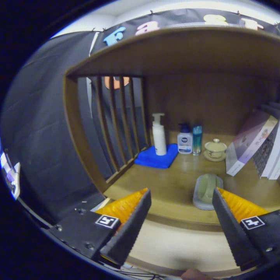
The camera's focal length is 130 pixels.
distance from camera to the blue cloth at (156, 158): 17.7 in.
depth reading for the spot at (162, 120): 20.1 in.
the spot at (211, 133) z distance from camera: 16.4 in.
the blue cloth at (156, 158) ↔ the spot at (87, 123) distance: 33.7 in.
the spot at (210, 105) camera range: 14.7 in.
camera depth of the spot at (161, 188): 12.9 in.
more distant: the spot at (87, 123) or the spot at (131, 109): The spot at (87, 123).
